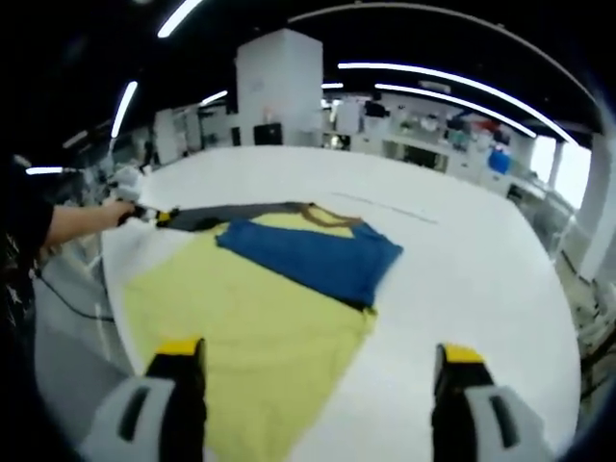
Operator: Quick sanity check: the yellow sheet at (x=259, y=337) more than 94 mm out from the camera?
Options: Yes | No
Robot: Yes
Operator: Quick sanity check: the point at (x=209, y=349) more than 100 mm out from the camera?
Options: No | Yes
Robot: Yes
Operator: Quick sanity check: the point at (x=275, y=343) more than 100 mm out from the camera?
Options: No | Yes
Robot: Yes
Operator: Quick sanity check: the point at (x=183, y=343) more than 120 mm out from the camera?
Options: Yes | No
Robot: No
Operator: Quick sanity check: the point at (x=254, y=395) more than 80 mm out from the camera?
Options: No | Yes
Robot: Yes
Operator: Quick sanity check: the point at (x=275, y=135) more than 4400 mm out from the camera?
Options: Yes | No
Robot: No
